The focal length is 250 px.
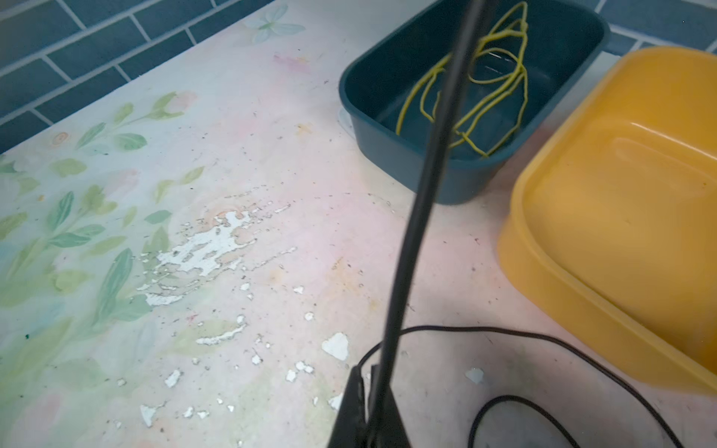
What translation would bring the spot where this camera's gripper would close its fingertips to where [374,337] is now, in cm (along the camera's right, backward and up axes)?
(0.9, -9.8, -2.3)

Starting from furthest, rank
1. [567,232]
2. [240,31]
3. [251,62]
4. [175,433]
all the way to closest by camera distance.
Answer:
[240,31]
[251,62]
[567,232]
[175,433]

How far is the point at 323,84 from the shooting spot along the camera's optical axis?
1.104 ft

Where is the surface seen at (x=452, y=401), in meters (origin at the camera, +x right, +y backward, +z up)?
(0.059, -0.171, -0.106)

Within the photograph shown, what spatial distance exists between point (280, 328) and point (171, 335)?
0.092 meters

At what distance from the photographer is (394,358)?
74 millimetres

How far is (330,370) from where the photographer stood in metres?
0.185

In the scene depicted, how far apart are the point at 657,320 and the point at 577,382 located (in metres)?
0.075

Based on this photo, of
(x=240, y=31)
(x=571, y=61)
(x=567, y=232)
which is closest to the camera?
(x=567, y=232)

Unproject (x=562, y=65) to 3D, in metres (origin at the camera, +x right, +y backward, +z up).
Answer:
(0.214, -0.273, 0.172)

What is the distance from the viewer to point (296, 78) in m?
0.346

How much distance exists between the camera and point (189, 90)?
0.356 metres

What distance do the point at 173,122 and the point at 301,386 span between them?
0.346 meters

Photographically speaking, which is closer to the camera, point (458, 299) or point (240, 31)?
point (458, 299)

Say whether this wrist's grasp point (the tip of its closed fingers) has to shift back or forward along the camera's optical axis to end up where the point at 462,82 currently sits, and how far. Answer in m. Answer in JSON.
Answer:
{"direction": "back", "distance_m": 0.043}

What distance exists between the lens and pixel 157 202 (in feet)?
0.884

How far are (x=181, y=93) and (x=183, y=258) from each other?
254 millimetres

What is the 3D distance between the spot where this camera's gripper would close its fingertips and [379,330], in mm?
102

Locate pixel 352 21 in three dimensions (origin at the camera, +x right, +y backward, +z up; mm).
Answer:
(-20, -401, 317)

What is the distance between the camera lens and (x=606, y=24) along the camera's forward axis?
22.9 centimetres

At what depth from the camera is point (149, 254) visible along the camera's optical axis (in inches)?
9.53

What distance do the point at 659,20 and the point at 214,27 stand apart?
0.656 metres

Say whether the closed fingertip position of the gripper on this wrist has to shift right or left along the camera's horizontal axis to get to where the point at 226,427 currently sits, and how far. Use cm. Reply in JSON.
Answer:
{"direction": "left", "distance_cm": 9.6}

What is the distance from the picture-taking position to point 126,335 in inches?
8.25

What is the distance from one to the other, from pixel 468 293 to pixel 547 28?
0.284 meters

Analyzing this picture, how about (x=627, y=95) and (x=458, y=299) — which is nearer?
(x=458, y=299)

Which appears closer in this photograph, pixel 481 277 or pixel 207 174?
pixel 481 277
